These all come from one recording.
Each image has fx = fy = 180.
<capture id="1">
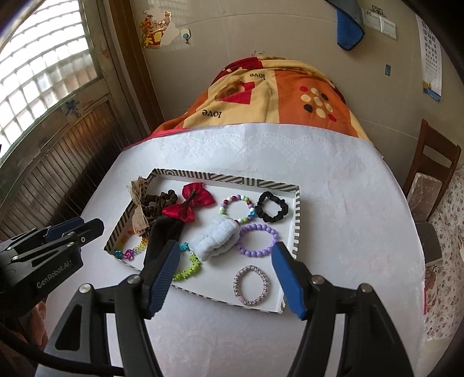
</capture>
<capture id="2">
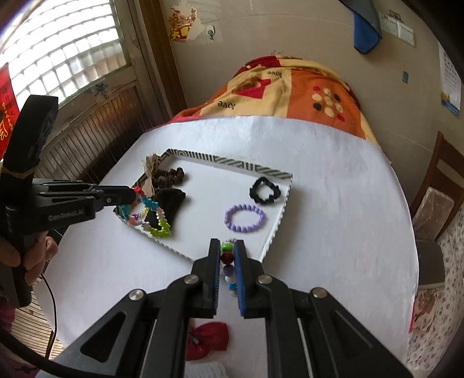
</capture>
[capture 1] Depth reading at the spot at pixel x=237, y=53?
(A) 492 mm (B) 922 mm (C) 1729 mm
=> A
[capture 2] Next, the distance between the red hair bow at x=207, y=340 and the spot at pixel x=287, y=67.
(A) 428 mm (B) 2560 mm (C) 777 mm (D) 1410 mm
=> C
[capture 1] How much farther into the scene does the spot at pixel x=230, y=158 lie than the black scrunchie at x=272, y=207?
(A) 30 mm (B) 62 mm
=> B
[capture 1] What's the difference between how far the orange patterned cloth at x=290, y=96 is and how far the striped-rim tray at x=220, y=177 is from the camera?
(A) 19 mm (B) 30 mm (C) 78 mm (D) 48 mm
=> C
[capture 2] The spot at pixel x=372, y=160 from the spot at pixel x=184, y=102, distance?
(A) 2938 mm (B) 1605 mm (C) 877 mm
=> C
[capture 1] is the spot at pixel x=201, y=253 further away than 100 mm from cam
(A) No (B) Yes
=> B
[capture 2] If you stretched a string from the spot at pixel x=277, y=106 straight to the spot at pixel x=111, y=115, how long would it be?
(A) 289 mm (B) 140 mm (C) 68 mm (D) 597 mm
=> D
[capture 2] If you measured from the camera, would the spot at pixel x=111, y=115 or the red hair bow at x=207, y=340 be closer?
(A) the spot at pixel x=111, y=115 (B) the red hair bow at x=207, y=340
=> B
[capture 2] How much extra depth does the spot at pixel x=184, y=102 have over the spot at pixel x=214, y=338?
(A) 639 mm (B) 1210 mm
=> A
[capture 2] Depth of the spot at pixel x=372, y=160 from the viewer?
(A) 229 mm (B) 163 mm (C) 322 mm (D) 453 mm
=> C
